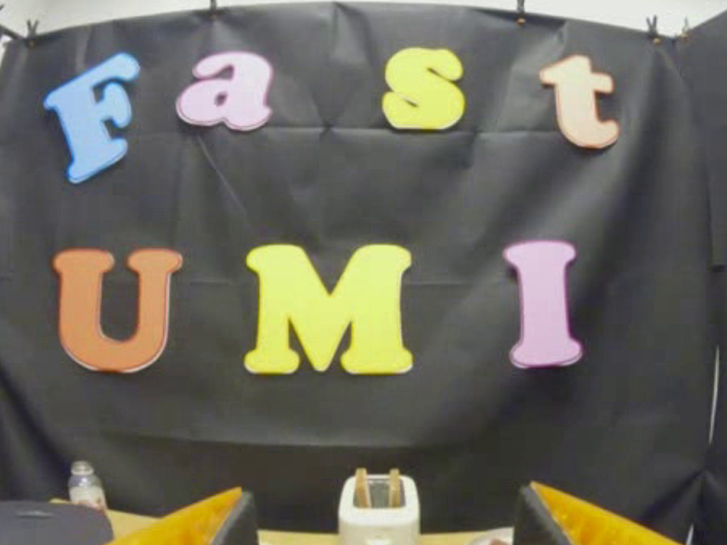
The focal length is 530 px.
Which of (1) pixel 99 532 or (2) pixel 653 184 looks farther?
(2) pixel 653 184

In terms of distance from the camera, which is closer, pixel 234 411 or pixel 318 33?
pixel 234 411

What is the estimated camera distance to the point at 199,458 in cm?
101.4

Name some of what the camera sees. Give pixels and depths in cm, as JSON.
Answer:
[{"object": "small bottle", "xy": [86, 486], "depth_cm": 72.7}, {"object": "white toaster", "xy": [379, 531], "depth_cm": 67.7}]

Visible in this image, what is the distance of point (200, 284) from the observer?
109.5 centimetres

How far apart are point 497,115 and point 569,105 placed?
21.2cm

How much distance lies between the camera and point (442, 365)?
1.084 metres

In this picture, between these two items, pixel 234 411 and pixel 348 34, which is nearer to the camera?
pixel 234 411

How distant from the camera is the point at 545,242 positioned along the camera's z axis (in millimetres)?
1137

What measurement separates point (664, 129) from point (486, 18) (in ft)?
2.028

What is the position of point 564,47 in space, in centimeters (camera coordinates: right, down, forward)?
(57.3, -74.4, 128.5)

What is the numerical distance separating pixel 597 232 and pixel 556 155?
0.808ft

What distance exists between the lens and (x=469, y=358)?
1085 mm

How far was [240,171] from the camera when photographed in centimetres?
114.7

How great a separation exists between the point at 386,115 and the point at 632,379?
92.8cm

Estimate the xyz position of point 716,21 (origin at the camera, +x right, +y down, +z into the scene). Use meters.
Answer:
(1.028, -0.861, 1.087)

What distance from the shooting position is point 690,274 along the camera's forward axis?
1.111 metres

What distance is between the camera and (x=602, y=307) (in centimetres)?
111.3
